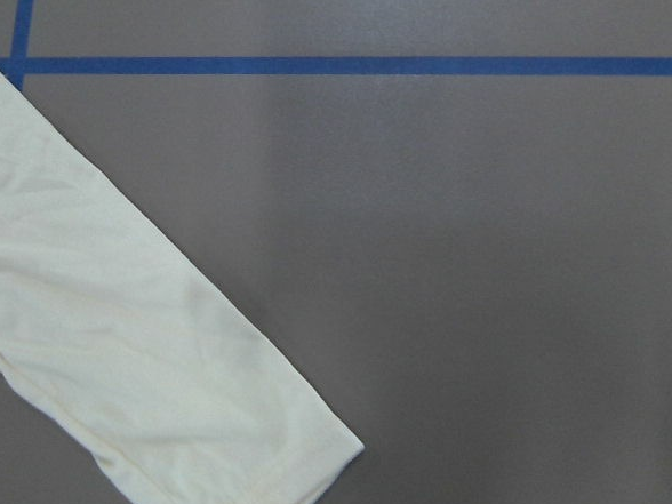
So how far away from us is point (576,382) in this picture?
25.8 cm
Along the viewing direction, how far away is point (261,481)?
25.6 cm
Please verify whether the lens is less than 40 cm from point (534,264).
yes
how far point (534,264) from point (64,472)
26.1 cm
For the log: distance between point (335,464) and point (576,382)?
12.3 cm
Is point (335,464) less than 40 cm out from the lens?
yes
